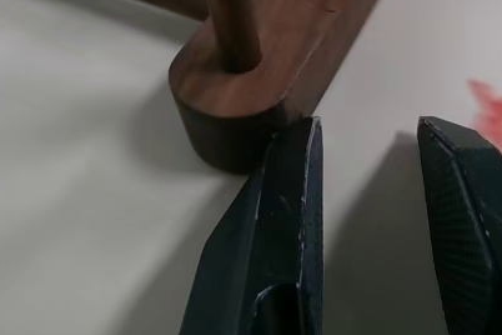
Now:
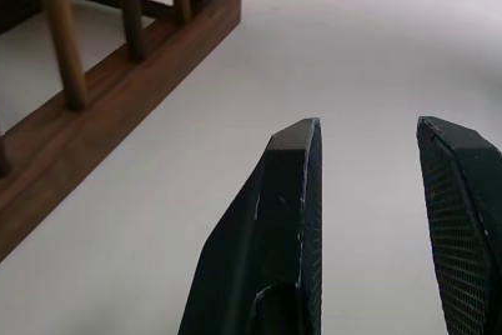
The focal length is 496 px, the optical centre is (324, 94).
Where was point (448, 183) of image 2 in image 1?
on the gripper
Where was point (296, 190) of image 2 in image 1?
on the gripper
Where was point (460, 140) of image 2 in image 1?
on the gripper
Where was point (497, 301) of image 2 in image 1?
on the gripper
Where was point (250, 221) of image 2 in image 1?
on the gripper
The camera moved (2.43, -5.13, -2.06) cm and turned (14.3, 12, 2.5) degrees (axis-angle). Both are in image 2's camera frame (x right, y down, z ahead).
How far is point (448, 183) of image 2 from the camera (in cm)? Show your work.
In image 1: it moves with the camera, so can't triangulate
Depth ≈ 7.8 cm
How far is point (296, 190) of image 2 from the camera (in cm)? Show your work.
In image 1: it moves with the camera, so can't triangulate
Depth ≈ 7.2 cm
